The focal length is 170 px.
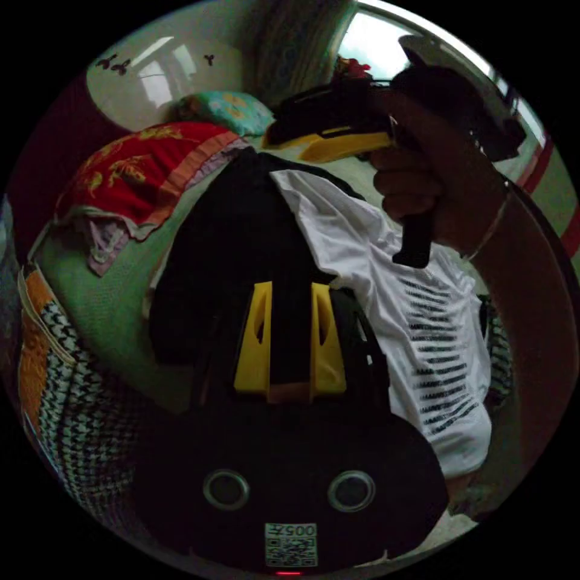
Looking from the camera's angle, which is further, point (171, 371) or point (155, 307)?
point (171, 371)

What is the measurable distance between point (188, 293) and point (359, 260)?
0.933ft

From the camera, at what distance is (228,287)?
19.6 centimetres

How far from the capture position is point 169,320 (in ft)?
0.514

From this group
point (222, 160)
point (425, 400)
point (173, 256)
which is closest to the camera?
point (173, 256)

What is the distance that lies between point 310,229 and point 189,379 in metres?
0.299

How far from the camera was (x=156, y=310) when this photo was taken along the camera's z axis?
15.4cm

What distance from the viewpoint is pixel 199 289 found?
0.602ft

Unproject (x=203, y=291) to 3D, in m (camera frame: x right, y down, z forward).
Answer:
(-0.106, -0.003, 0.185)

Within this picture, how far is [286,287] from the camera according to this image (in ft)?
0.729

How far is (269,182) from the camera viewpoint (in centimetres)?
26.5

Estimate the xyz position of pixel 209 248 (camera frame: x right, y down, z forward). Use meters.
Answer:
(-0.108, -0.059, 0.200)

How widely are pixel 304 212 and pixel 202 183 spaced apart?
1.251 ft

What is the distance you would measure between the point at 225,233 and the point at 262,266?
0.228ft

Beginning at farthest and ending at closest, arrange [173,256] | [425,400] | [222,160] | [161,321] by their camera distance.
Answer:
1. [222,160]
2. [425,400]
3. [173,256]
4. [161,321]

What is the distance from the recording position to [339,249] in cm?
27.8

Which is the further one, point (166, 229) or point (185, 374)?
point (166, 229)

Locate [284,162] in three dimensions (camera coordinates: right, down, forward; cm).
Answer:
(-1.8, -27.7, 29.6)

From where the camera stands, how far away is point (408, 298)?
15.49 inches

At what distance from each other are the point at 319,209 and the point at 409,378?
15.80 inches

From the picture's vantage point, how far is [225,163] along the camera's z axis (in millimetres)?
491

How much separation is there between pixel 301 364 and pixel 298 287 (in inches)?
4.17

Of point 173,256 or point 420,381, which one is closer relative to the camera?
point 173,256
